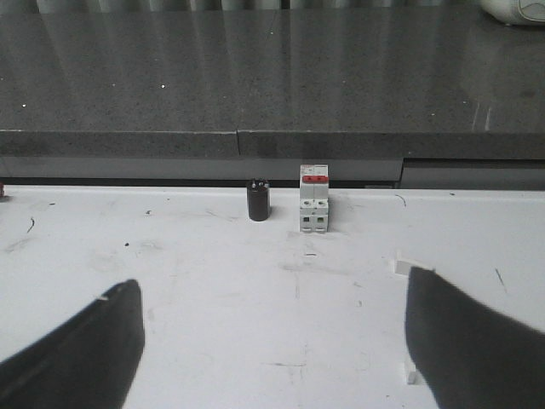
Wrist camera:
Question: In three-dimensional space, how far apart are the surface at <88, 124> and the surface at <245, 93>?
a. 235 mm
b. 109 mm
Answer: a

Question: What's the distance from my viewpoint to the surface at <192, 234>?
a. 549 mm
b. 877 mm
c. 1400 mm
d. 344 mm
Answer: a

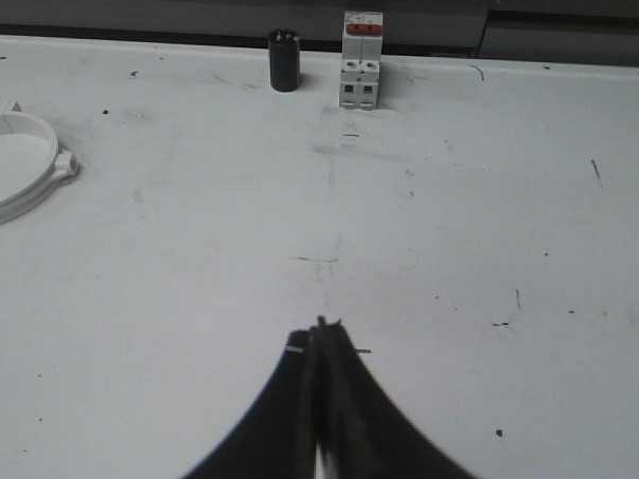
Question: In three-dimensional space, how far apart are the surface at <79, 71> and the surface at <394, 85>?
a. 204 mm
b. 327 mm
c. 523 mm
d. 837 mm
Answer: b

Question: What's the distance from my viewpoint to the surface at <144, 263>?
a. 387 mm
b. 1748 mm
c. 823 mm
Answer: a

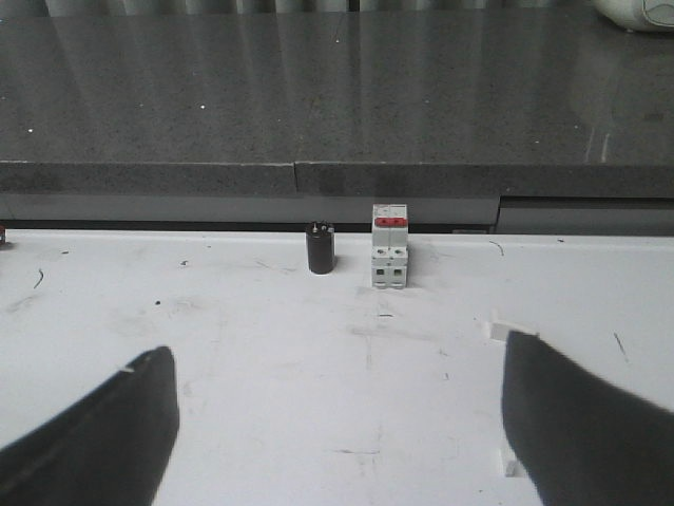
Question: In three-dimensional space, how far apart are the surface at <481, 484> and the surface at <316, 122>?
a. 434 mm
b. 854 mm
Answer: a

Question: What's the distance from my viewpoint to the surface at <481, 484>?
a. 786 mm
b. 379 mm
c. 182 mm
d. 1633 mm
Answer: b

